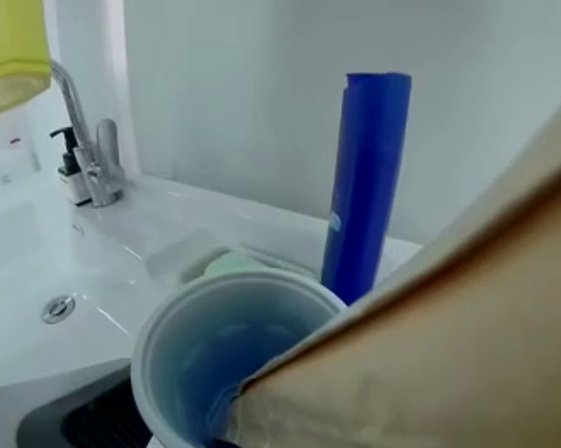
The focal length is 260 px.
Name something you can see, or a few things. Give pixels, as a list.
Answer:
- blue cup (216, 369)

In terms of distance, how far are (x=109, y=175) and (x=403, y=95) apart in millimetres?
383

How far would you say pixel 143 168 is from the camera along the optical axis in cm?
62.5

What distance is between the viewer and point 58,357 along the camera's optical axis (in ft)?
0.889

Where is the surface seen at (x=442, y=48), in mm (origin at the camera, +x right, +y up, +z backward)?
(190, 201, -242)

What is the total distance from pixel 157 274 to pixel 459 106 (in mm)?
406

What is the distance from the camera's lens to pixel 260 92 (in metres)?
0.382

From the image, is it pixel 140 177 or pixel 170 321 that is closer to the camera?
pixel 170 321

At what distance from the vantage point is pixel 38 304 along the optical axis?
0.344m

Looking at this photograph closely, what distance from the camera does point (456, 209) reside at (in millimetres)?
309

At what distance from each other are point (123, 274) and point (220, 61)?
0.381m

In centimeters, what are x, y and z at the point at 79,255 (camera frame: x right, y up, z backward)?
(-35.4, -5.4, -37.3)

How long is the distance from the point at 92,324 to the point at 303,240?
13.66 inches

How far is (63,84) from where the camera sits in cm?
27.0

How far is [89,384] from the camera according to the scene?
3.13 inches

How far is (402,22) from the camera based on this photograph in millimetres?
251

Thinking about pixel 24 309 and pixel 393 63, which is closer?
pixel 393 63
